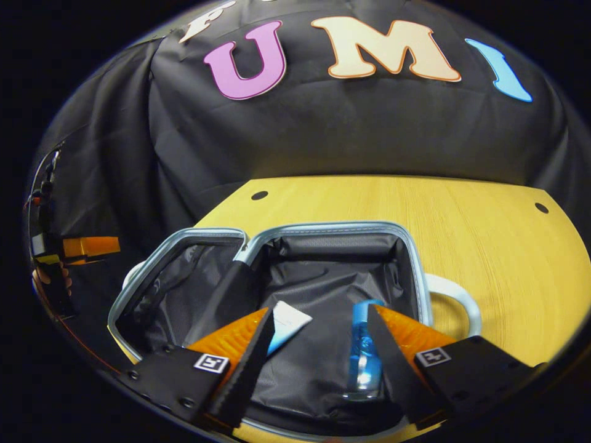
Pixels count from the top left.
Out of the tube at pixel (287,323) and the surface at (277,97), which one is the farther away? The surface at (277,97)
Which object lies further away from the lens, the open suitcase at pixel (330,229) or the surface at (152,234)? The surface at (152,234)
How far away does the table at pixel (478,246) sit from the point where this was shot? 252 mm
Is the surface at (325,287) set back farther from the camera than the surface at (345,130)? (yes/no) No
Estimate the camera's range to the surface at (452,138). 377 mm
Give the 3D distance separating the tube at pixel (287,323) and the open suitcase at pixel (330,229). 162 mm
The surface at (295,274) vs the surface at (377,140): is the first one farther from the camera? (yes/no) No
